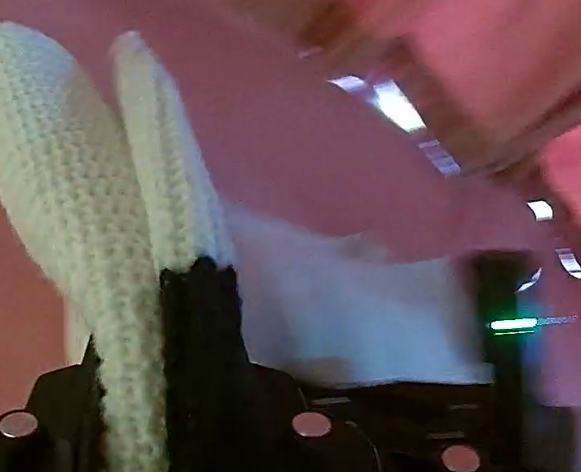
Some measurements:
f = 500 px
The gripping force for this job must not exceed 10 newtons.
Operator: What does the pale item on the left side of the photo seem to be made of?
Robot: Textured knit fabric
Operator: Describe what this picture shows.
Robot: A cream-coloured knitted fabric rises beside black gripper parts on the left, with a blurred pinkish surface, a whitish shape and a dark object with a green glow behind it.
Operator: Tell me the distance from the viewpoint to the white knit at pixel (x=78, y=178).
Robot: 99mm.
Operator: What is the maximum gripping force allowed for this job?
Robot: 10 newtons
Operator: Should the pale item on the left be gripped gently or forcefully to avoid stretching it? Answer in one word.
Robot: Gently
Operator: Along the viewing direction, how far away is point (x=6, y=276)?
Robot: 218mm.
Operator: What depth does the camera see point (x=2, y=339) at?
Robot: 202mm.
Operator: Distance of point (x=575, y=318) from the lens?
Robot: 813mm.
